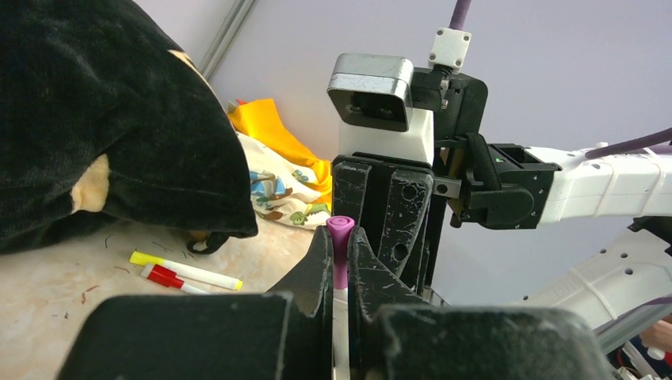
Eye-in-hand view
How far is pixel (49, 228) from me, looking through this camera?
about 285 millimeters
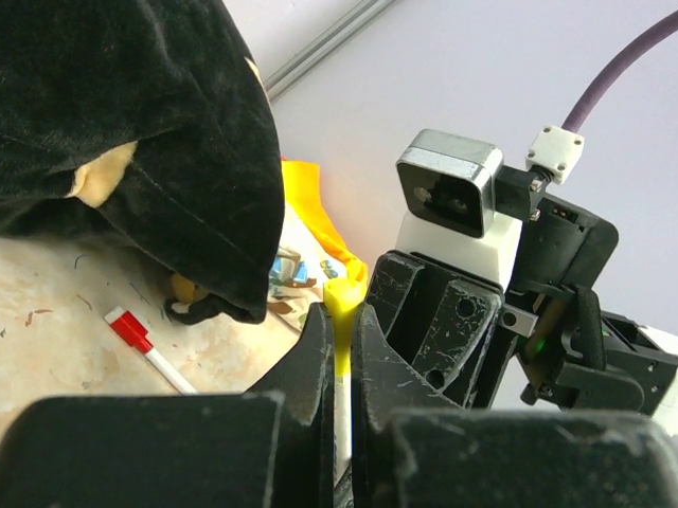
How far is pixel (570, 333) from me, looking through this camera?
about 266 millimeters
